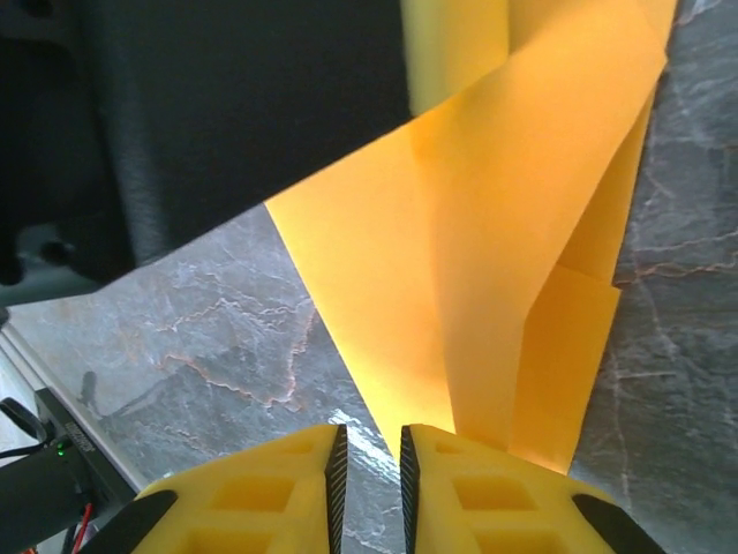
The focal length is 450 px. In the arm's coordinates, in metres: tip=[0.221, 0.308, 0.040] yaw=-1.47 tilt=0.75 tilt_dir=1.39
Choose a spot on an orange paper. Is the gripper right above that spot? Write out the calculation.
Orange paper: pixel (454, 247)
Where the gripper would land: (441, 397)
Gap right in the image ≈ 0.002 m
Gap up in the image ≈ 0.038 m
Image right, in the arm's axes = (cos(yaw), sin(yaw)) = (cos(-1.47), sin(-1.47)) = (0.101, -0.995)
Image up, in the arm's axes = (-sin(yaw), cos(yaw)) = (0.995, 0.101)
Move = gap right * image right + gap up * image up = 0.002 * (0.101, -0.995) + 0.038 * (0.995, 0.101) = (0.038, 0.002) m
New position = tip + move = (0.221, 0.308) + (0.038, 0.002) = (0.259, 0.310) m
Length of the move = sqrt(0.038^2 + 0.002^2) = 0.038 m
Lined up (within 0.02 m)? 0.038 >= 0.02, so no
